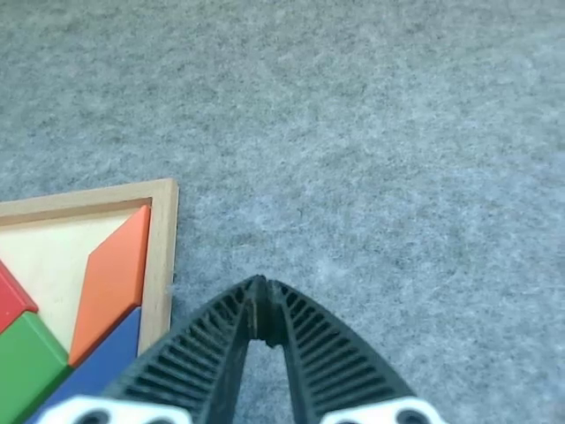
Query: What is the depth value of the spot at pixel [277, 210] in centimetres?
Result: Approx. 19.2 cm.
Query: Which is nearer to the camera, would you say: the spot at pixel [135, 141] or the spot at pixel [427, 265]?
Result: The spot at pixel [427, 265].
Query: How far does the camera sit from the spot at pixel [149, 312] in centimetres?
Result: Approx. 16.8 cm.
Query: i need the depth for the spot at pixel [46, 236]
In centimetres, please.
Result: Approx. 20.1 cm.
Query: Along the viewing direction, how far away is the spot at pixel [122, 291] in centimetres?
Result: Approx. 17.3 cm.
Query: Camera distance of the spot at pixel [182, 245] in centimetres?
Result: Approx. 19.0 cm.
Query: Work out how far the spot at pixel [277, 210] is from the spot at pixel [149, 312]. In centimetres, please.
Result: Approx. 7.2 cm.
